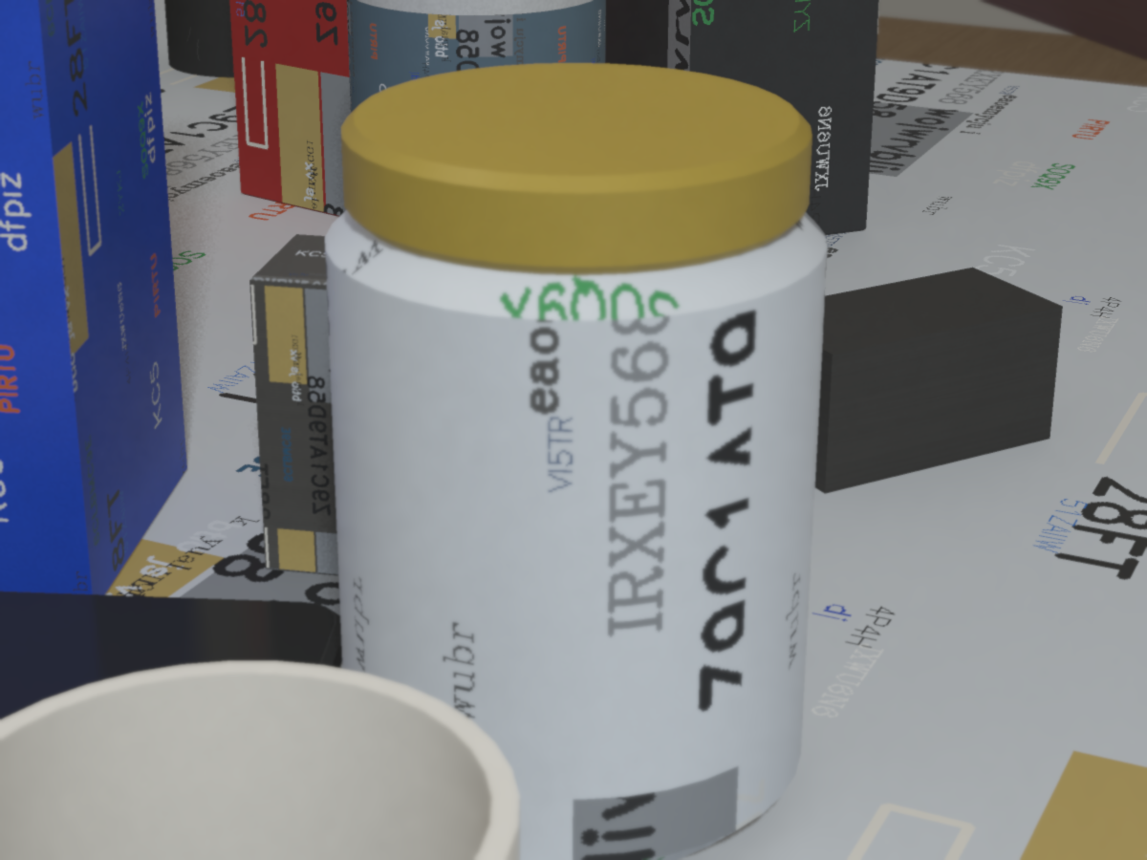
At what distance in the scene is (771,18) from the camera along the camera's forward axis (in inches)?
25.16

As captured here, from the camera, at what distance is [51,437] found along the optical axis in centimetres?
42.4

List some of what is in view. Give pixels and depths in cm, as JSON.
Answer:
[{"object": "block", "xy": [932, 375], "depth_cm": 49.9}]

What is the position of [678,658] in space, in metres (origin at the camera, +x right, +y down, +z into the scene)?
(0.016, 0.036, 0.336)

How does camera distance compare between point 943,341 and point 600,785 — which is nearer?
point 600,785

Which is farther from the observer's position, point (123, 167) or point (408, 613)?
point (123, 167)

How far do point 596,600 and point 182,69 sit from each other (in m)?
0.590

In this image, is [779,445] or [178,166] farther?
[178,166]

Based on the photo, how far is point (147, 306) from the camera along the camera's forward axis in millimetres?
467

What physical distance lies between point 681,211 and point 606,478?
0.135ft

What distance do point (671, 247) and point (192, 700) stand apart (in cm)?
9.9

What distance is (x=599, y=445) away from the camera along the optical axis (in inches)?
12.55

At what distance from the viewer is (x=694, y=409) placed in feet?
1.053

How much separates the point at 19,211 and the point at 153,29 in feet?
0.240

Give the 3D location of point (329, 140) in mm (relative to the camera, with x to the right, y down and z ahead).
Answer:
(-77, -91, 681)

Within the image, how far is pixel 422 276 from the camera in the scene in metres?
0.320

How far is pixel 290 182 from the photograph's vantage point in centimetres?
69.7

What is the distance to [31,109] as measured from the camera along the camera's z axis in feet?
1.307
